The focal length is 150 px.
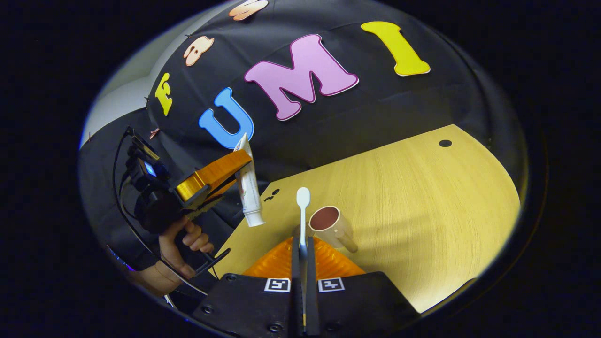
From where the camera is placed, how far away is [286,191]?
707 mm

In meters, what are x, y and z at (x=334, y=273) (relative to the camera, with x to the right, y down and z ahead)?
(0.022, 0.073, 0.075)

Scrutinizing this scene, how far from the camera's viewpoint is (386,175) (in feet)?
1.447

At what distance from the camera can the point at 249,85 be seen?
466 millimetres

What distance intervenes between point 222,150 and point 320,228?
0.669 meters

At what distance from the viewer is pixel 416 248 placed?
0.202m

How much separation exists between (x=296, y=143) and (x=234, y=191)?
597 mm

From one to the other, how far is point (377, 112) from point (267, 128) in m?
0.436

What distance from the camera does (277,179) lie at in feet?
2.675

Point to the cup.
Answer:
[330,225]

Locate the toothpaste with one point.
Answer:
(248,188)

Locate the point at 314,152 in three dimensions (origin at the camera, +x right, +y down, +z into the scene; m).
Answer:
(0.064, -0.098, 0.637)

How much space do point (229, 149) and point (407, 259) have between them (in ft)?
2.771

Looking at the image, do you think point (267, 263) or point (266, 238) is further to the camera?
point (266, 238)

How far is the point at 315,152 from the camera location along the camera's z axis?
0.636 m

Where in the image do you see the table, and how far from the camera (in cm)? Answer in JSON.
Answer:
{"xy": [422, 197], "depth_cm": 28.9}

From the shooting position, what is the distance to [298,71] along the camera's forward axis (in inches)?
15.89

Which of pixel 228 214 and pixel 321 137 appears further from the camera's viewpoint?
pixel 228 214

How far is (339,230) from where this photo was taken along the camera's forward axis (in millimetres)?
279

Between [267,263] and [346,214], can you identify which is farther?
[346,214]

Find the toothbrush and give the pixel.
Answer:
(303, 211)
